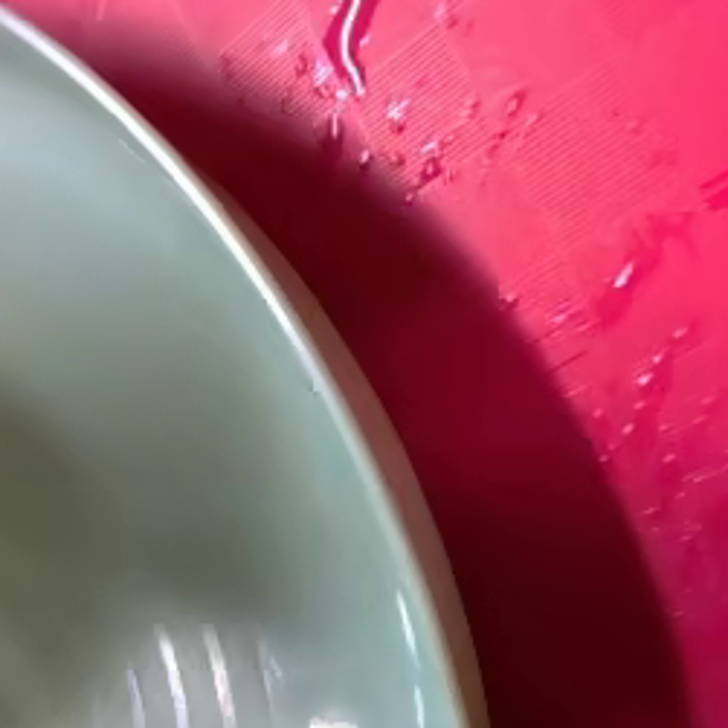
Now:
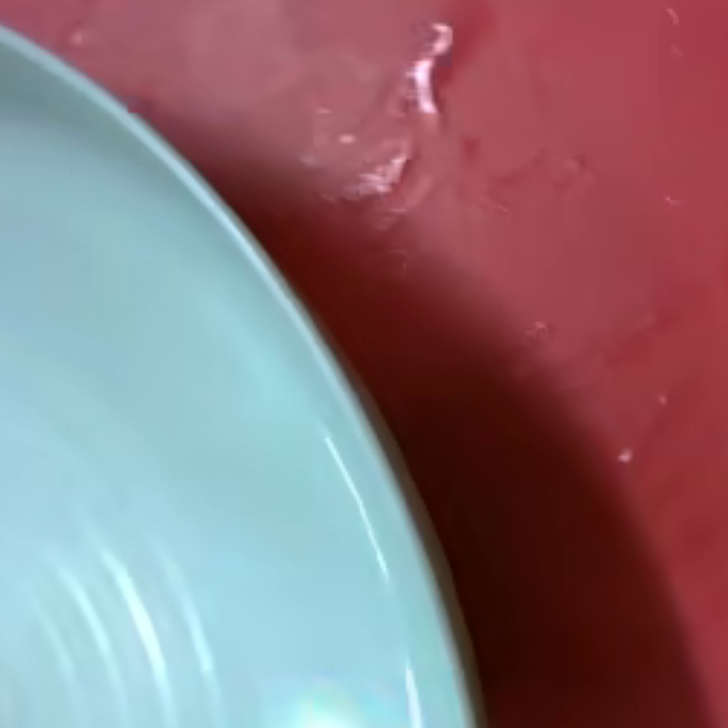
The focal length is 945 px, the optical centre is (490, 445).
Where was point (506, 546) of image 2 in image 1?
[497, 559]
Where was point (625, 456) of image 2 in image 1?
[613, 439]
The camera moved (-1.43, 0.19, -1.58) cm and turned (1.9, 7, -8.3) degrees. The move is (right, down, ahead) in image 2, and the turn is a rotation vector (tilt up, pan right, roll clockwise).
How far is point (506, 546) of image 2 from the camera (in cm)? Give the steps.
Same point in image 1: (497, 559)
Lens distortion: small
Without the rotation = (497, 559) rotated by (-1.9, -7, 8.3) degrees = (362, 583)
Disparity in x = 362 - 506 = -144 px
Pixels from centre = 362 - 490 = -128 px
Depth = (focal length * move right - pixels from centre * move ahead) / disparity = (945 * (-1.43) - (-128) * (-1.58)) / (-144) = (-1351.35 - 202.24) / (-144) = -1553.59 / (-144) = 10.8 cm
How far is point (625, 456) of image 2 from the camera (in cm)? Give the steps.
Same point in image 1: (613, 439)
Lens distortion: small
Without the rotation = (613, 439) rotated by (-1.9, -7, 8.3) degrees = (495, 480)
Disparity in x = 495 - 625 = -130 px
Pixels from centre = 495 - 490 = 5 px
Depth = (focal length * move right - pixels from centre * move ahead) / disparity = (945 * (-1.43) - 5 * (-1.58)) / (-130) = (-1351.35 - (-7.9)) / (-130) = -1343.45 / (-130) = 10.3 cm
